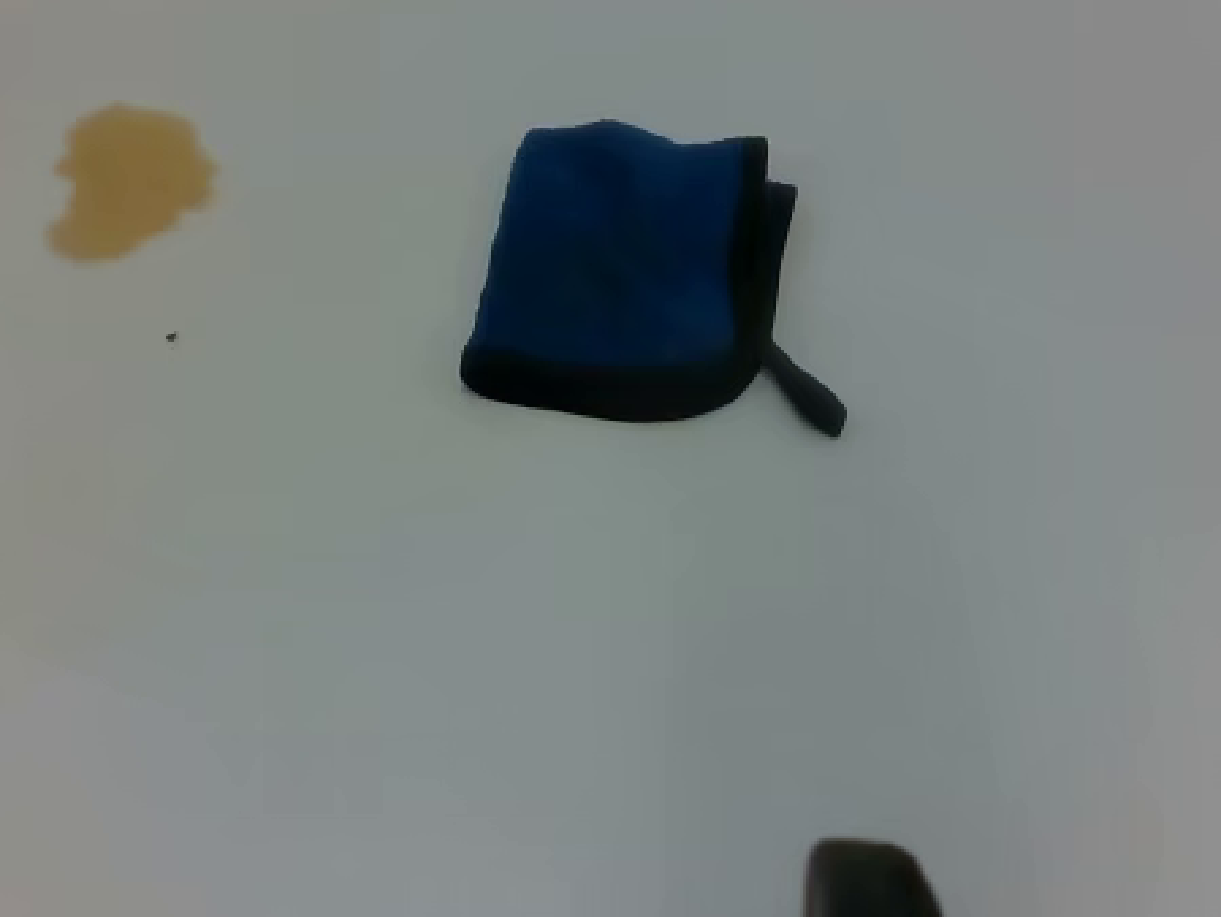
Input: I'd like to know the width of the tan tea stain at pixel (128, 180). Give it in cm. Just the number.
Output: 6.1
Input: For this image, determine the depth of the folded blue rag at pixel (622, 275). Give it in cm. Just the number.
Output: 58.5
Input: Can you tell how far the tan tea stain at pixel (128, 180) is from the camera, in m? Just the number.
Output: 0.638
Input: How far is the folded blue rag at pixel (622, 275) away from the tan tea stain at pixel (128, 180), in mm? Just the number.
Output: 200
